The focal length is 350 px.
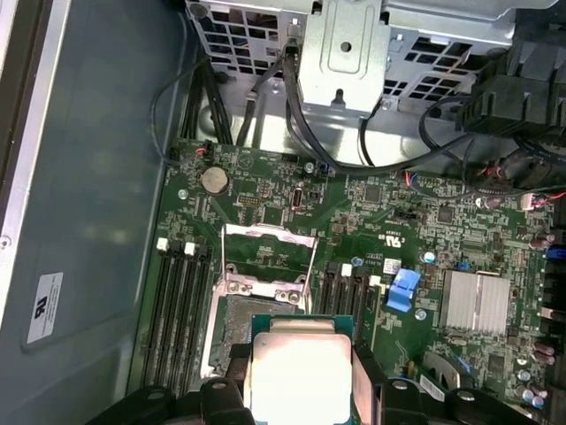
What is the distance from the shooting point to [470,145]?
0.868ft

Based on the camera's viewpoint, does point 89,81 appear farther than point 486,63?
No

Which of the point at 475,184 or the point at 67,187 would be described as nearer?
the point at 67,187

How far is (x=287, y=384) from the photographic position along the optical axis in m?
0.147

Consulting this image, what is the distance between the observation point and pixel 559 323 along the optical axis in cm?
25.7

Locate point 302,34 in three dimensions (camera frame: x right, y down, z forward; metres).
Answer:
(0.013, -0.108, 0.208)

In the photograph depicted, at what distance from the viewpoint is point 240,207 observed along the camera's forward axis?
27.3 cm

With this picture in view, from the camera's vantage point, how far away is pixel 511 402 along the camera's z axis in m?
0.259

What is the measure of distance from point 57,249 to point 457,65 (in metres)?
0.255

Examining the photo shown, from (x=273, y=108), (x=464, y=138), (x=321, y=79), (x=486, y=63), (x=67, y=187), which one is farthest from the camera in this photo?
(x=273, y=108)

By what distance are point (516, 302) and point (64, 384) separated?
0.306 metres

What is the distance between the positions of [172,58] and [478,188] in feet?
0.823

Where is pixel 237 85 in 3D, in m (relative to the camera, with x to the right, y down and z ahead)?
(-0.037, -0.112, 0.300)

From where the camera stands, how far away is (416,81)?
0.257 meters

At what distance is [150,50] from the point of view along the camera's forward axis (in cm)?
22.2

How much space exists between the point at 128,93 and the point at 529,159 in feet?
0.945

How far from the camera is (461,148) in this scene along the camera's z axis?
270 mm

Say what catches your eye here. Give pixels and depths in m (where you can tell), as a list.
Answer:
- drive cage (353, 53): 0.197 m
- finned heat sink (477, 300): 0.257 m
- cpu cover (270, 233)
